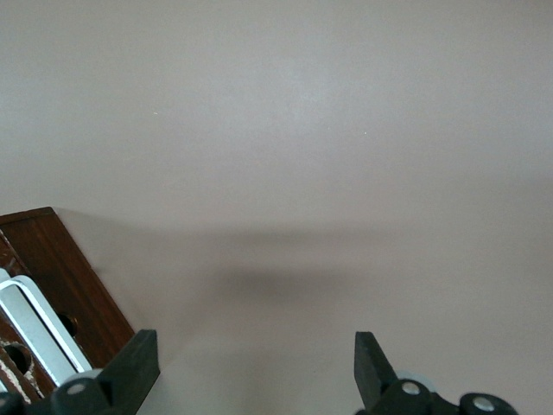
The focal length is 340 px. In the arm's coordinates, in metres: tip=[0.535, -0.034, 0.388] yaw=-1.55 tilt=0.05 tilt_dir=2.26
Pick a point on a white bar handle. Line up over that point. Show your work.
White bar handle: at (34, 333)
Spot straight below the gripper: (279, 197)
Error right in the picture ≈ -0.306 m
Error up in the picture ≈ -0.148 m
Picture right, in the arm's axes = (cos(yaw), sin(yaw)) = (cos(-1.55), sin(-1.55)) = (0.021, -1.000)
Picture up, in the arm's axes = (-sin(yaw), cos(yaw)) = (1.000, 0.021)
Move = error right × picture right + error up × picture up = -0.306 × (0.021, -1.000) + (-0.148) × (1.000, 0.021) = (-0.154, 0.303) m
New position = tip + move = (0.535, -0.034) + (-0.154, 0.303) = (0.381, 0.269) m
Distance to move = √((-0.154)² + 0.303²) = 0.340 m
Lined up to begin with (within 0.02 m)? 0.340 ≥ 0.02, so no
